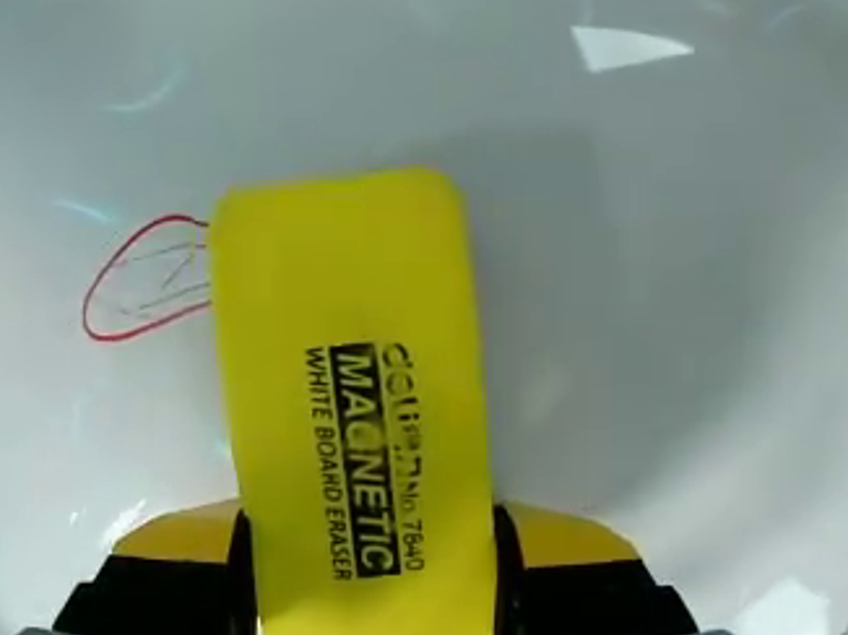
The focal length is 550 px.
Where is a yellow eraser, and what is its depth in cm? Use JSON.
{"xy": [342, 277], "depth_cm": 9.8}
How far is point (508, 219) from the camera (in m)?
0.130
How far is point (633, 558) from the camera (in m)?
0.078
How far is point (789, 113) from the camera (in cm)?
12.8
